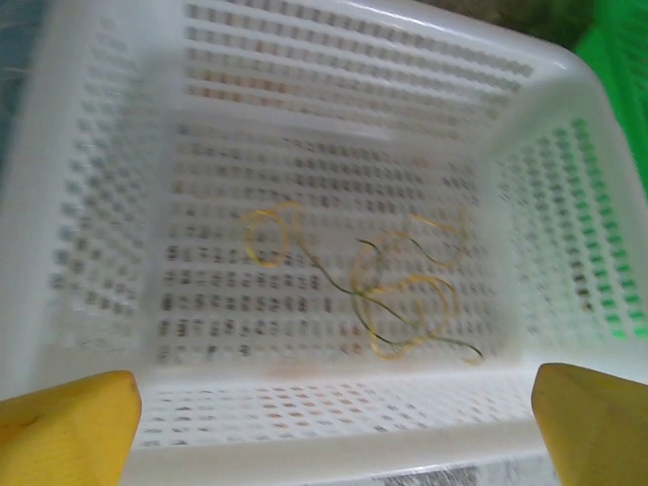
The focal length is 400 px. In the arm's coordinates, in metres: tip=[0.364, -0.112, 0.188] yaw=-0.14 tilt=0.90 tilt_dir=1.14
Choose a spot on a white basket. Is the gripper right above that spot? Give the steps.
White basket: pixel (176, 116)
Where the gripper would land: (244, 401)
Offset right in the picture ≈ -0.061 m
Offset up in the picture ≈ 0.191 m
Picture right, in the arm's axes = (cos(yaw), sin(yaw)) = (cos(-0.14), sin(-0.14)) = (0.990, -0.140)
Picture up, in the arm's axes = (-sin(yaw), cos(yaw)) = (0.140, 0.990)
Move = offset right · picture right + offset up · picture up = -0.061 · (0.990, -0.140) + 0.191 · (0.140, 0.990) = (-0.034, 0.198) m
Target = tip + move = (0.364, -0.112) + (-0.034, 0.198) = (0.330, 0.086) m
Distance to move = √((-0.034)² + 0.198²) = 0.201 m
Lined up (within 0.02 m)? 0.201 ≥ 0.02, so no
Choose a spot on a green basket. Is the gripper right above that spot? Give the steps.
Green basket: pixel (613, 48)
Where the gripper would land: (244, 401)
Offset right in the picture ≈ 0.286 m
Offset up in the picture ≈ 0.282 m
Picture right, in the arm's axes = (cos(yaw), sin(yaw)) = (cos(-0.14), sin(-0.14)) = (0.990, -0.140)
Picture up, in the arm's axes = (-sin(yaw), cos(yaw)) = (0.140, 0.990)
Move = offset right · picture right + offset up · picture up = 0.286 · (0.990, -0.140) + 0.282 · (0.140, 0.990) = (0.323, 0.239) m
Target = tip + move = (0.364, -0.112) + (0.323, 0.239) = (0.687, 0.127) m
Distance to move = √(0.323² + 0.239²) = 0.402 m
Lined up (within 0.02 m)? 0.402 ≥ 0.02, so no
